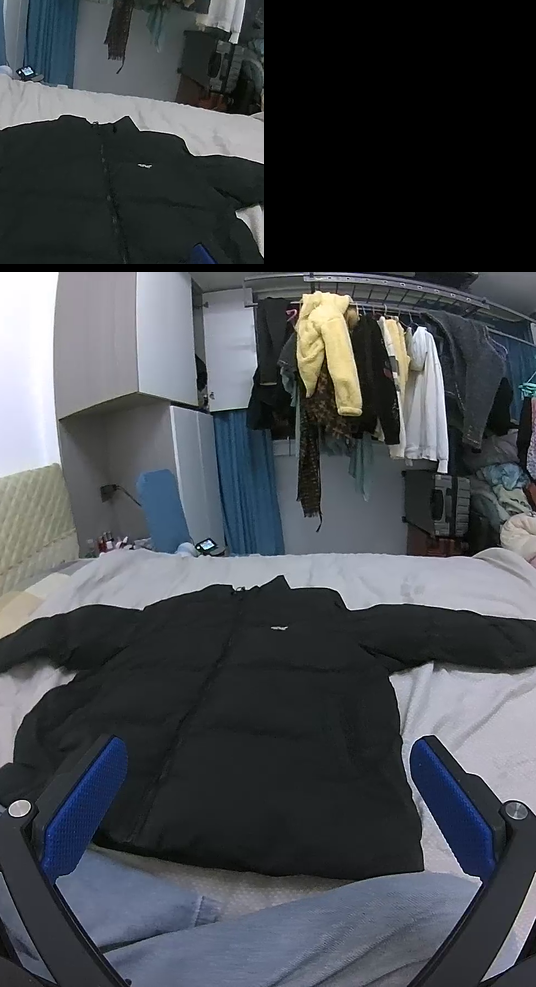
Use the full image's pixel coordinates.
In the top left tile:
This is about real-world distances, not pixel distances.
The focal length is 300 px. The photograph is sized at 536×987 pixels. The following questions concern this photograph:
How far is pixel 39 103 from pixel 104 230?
658 millimetres

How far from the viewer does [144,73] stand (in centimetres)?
274.2

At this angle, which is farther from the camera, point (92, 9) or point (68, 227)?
point (92, 9)

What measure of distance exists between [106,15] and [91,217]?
2234mm

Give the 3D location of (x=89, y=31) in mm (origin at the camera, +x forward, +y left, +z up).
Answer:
(2445, 337, 868)

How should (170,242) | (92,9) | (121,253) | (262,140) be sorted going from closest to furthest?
(121,253)
(170,242)
(262,140)
(92,9)

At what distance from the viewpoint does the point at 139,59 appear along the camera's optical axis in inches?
105.16

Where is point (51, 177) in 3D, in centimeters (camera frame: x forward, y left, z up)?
(57.1, 15.9, -8.9)

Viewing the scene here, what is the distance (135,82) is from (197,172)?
2.13m

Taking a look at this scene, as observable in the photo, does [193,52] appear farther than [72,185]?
Yes

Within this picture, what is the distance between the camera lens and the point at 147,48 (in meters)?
2.63

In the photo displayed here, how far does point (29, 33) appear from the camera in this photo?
7.407 ft

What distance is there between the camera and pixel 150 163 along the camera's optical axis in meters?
0.72

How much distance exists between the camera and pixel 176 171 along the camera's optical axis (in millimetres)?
700

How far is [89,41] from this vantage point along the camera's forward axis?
8.175 feet

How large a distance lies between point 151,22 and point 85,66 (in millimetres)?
803

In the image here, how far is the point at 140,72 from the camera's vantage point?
2.73 metres
